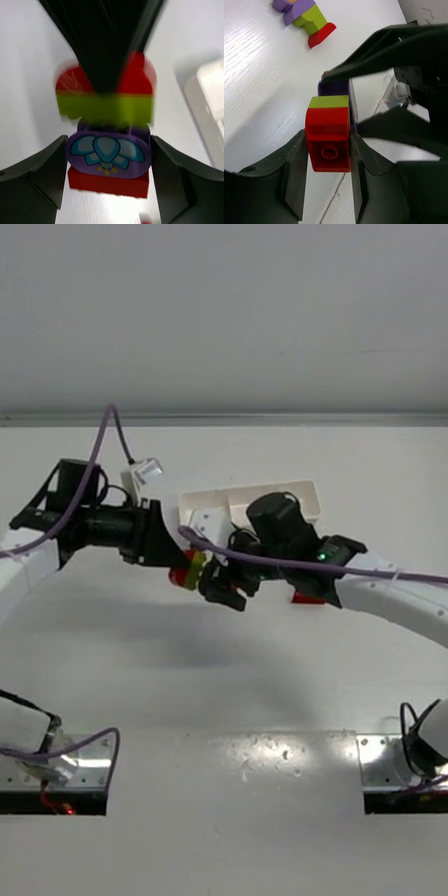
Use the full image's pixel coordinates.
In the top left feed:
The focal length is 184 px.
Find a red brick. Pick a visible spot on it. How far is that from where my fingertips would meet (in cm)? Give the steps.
Where the fingertips would meet: pixel (109, 141), depth: about 14.9 cm
Red brick: pixel (108, 181), depth: about 13.3 cm
Ahead = object depth - fingertip depth = 13.3 - 14.9 = -1.6 cm
Right of the fingertips: about -0.1 cm
Down from the fingertips: about 2.7 cm
Distance = sqrt(ahead^2 + right^2 + down^2) = sqrt((-1.6)^2 + (-0.1)^2 + 2.7^2) = 3.1 cm
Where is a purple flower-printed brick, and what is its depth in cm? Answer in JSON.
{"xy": [108, 150], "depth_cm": 12.2}
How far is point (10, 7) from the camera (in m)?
0.298
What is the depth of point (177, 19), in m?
0.329
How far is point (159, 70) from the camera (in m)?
0.316
